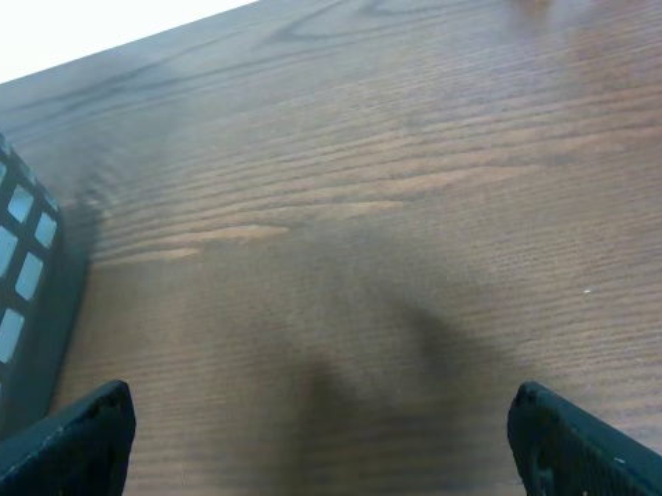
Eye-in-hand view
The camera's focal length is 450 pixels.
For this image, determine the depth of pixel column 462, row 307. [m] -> 0.228 metres
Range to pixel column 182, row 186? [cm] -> 33.2 centimetres
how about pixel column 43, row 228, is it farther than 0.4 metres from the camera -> nope
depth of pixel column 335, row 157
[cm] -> 31.3 centimetres
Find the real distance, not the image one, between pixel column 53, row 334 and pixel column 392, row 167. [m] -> 0.230 metres
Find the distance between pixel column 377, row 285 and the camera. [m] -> 0.246 metres
